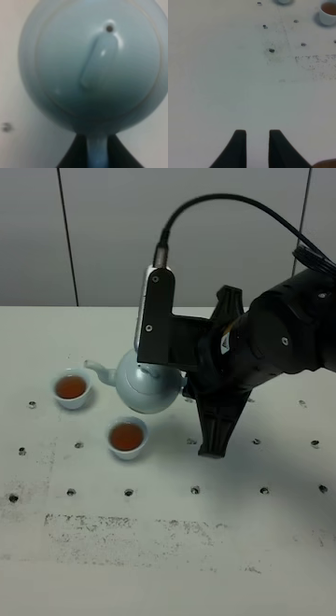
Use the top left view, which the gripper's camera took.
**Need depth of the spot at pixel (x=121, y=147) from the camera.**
Approximately 100mm.

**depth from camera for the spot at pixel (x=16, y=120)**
Approximately 248mm.

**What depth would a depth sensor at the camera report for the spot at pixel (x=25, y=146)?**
Approximately 252mm.

